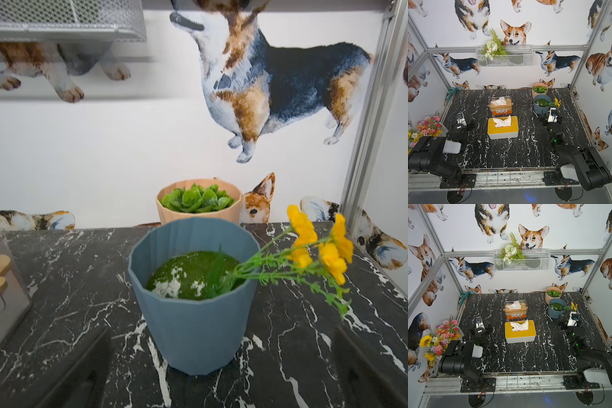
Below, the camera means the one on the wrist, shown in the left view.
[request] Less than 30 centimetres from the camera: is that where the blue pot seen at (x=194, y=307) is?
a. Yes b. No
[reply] a.
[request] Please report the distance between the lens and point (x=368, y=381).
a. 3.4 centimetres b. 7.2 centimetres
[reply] b.
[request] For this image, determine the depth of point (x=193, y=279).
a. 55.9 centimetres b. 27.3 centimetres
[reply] b.
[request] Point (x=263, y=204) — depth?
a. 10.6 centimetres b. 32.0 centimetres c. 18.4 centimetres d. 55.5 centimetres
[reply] d.
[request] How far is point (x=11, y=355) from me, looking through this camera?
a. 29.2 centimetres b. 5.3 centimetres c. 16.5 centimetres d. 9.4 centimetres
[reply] a.
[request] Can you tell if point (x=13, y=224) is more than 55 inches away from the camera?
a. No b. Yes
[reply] a.
